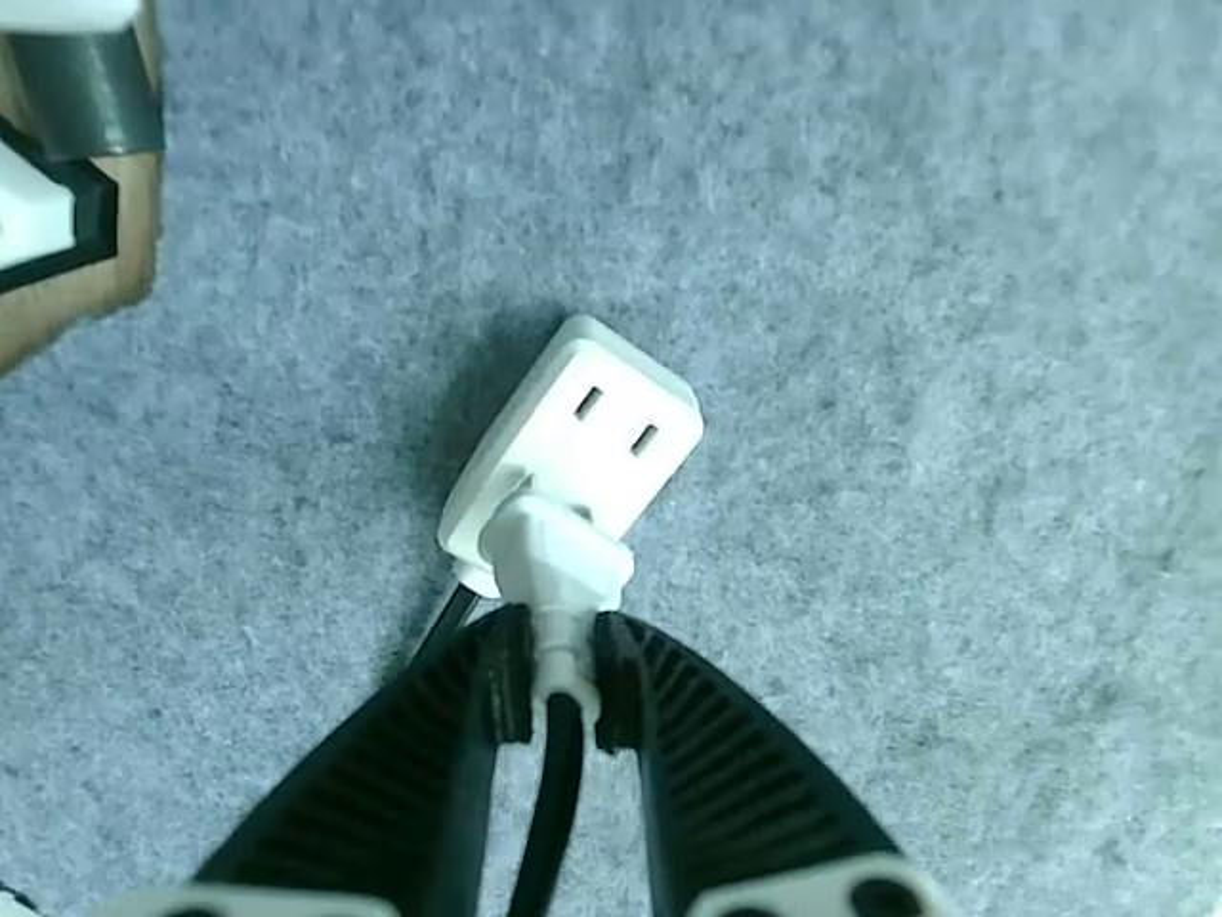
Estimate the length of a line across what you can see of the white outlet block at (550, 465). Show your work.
True size ≈ 3.1 cm
Edge pixels: (491, 424), (633, 524)
Apparent size = sqrt((633 - 491)^2 + (524 - 424)^2) = 174 px
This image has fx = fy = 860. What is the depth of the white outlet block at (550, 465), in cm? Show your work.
Distance from the camera = focal length * true size / apparent size = 860 * 3.1 / 174 = 15.3 cm
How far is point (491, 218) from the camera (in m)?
0.148
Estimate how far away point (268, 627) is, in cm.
17.9
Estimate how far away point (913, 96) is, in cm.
14.2
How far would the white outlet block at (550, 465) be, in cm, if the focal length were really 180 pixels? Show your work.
Distance from the camera = focal length * true size / apparent size = 180 * 3.1 / 174 = 3.2 cm
